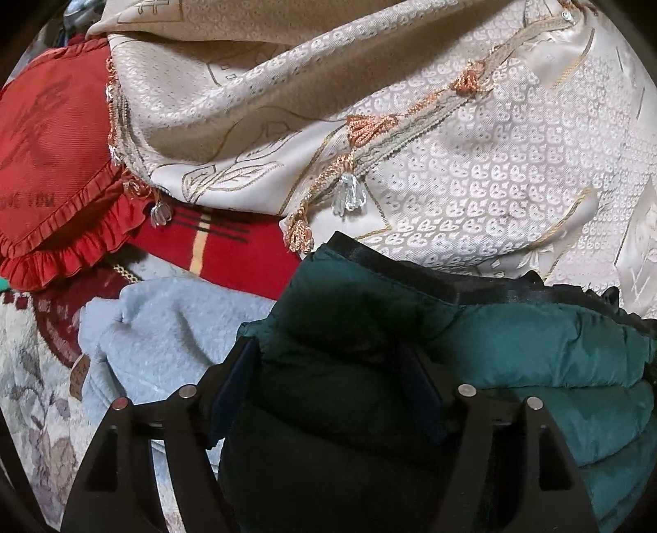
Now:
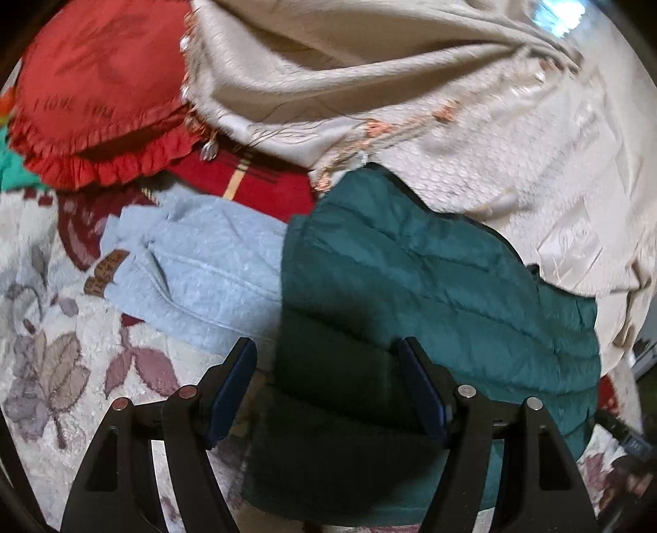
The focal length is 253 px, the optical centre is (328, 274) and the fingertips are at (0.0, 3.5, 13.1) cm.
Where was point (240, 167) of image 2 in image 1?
[201, 227]
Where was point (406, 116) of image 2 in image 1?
[410, 99]
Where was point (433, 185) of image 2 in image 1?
[474, 207]
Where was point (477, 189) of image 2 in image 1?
[543, 200]
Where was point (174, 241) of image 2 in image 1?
[120, 359]
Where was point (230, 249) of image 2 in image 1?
[173, 372]
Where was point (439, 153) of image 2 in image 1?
[474, 147]
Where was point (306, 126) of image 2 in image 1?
[263, 152]
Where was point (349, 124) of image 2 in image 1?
[323, 132]
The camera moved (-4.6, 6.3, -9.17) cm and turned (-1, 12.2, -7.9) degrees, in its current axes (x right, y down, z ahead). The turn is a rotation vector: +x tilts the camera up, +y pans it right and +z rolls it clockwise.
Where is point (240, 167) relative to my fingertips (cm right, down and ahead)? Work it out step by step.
Same point in image 1: (201, 227)
Lens distortion: large, but it has little effect on this depth
Corrected for the turn = (201, 227) rotated by (1, -12.2, 7.9) degrees = (133, 192)
Parallax in x = 133 - 240 = -107 px
Pixels from centre = 133 - 328 = -195 px
Depth = (focal length * move right - pixels from centre * move ahead) / parallax = (253 * (-4.6) - (-195) * (-9.17)) / (-107) = (-1163.8 - 1788.15) / (-107) = -2951.95 / (-107) = 27.6 cm
Right of the camera: about -10.8 cm
Down from the camera: about -13.1 cm
From the fingertips = (right, down, depth) - fingertips = (-10.8, -13.1, 27.6) - (0.0, 3.5, 13.1) = (-10.8, -16.6, 14.5) cm
Is that point where the fingertips would close? no
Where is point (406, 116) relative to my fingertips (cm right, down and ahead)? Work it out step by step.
Same point in image 1: (410, 99)
Lens distortion: large, but it has little effect on this depth
Corrected for the turn = (410, 99) rotated by (1, -12.2, 7.9) degrees = (376, 111)
Parallax in x = 376 - 406 = -30 px
Pixels from centre = 376 - 328 = 48 px
Depth = (focal length * move right - pixels from centre * move ahead) / parallax = (253 * (-4.6) - 48 * (-9.17)) / (-30) = (-1163.8 - (-440.16)) / (-30) = -723.64 / (-30) = 24.1 cm
Right of the camera: about 8.9 cm
Down from the camera: about -18.4 cm
From the fingertips = (right, down, depth) - fingertips = (8.9, -18.4, 24.1) - (0.0, 3.5, 13.1) = (8.9, -21.9, 11.0) cm
Is that point where the fingertips would close? no
